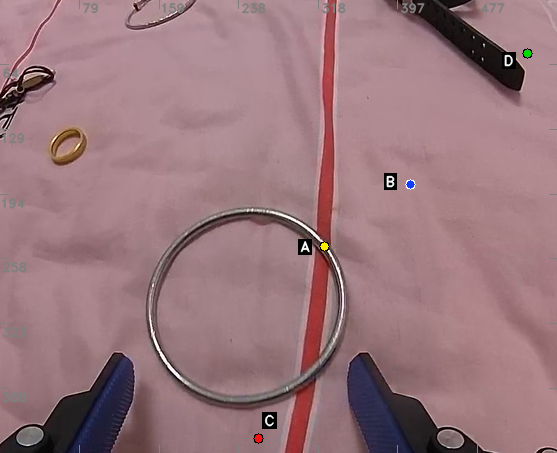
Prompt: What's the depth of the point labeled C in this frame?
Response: 10.7 cm

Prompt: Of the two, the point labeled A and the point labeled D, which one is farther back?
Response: the point labeled D

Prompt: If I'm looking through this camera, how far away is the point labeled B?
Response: 14.1 cm

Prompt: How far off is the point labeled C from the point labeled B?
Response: 10.7 cm

